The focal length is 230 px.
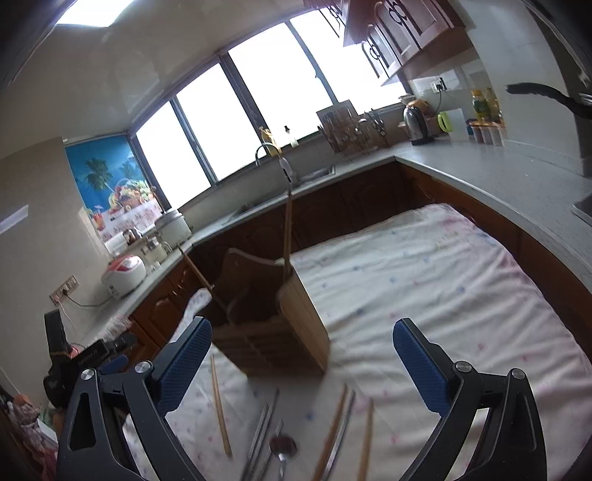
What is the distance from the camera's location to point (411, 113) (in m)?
0.968

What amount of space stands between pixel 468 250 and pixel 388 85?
179.8cm

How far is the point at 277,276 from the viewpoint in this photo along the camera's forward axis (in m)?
0.284

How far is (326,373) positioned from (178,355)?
0.252 metres

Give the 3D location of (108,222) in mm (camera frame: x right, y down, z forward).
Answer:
(-1646, -264, 1430)

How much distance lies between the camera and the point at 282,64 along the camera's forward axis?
4.705ft

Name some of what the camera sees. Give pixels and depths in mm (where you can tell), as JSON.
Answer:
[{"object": "upright chopstick", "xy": [286, 229]}, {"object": "single wooden chopstick", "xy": [219, 403], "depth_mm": 291}, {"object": "leaning chopstick", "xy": [196, 270]}, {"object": "wooden utensil holder", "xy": [292, 326], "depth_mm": 240}, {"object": "small spoon", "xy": [283, 445], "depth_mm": 190}]

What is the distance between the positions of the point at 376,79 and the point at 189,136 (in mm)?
1743

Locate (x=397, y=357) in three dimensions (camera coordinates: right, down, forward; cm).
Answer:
(12.2, 13.1, 24.7)

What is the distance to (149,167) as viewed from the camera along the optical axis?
1.952 metres

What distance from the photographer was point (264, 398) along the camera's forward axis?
0.907ft

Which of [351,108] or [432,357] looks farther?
[351,108]

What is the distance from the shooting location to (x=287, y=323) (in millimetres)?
238

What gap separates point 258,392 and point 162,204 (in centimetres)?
244.7

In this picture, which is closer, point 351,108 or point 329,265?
point 329,265

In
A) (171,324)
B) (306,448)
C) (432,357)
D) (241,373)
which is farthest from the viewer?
(171,324)

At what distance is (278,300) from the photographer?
9.11 inches

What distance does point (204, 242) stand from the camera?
145.8 cm
